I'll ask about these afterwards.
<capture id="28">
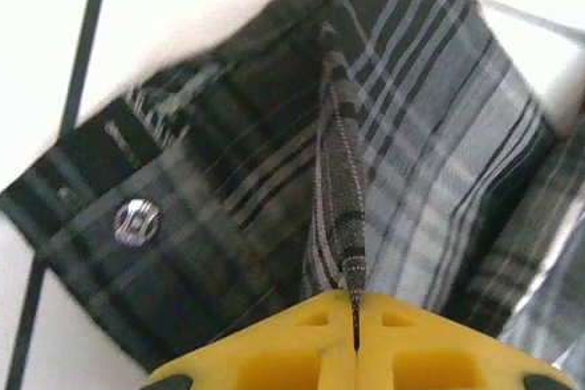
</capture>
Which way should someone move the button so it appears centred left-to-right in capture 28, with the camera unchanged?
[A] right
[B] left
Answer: [A]
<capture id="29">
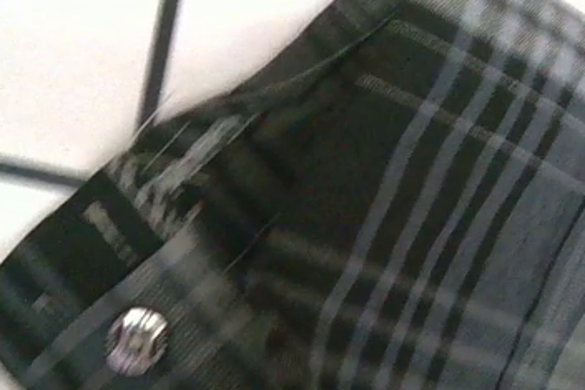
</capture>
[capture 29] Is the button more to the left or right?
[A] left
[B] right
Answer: [A]
